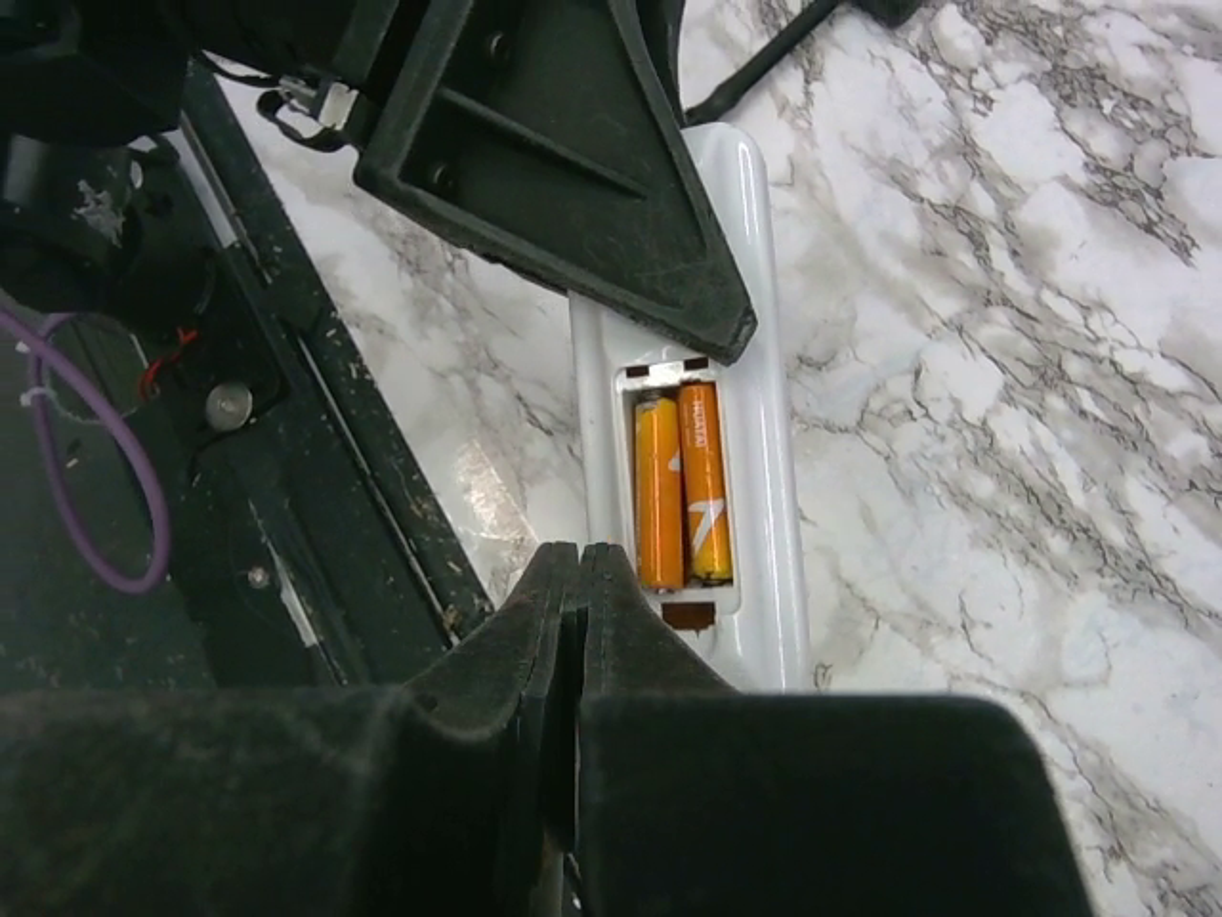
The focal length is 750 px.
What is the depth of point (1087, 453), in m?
0.345
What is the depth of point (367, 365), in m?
0.423
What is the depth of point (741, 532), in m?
0.161
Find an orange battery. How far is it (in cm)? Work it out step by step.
Location: (697, 400)
Edges: (697, 383), (712, 583)
Size in pixels = √((712 - 697)² + (583 - 383)²) = 201 px
Physical size ≈ 4.3 cm
Depth = focal length · physical size / size in pixels = 750 · 4.3 / 201 = 16.0 cm
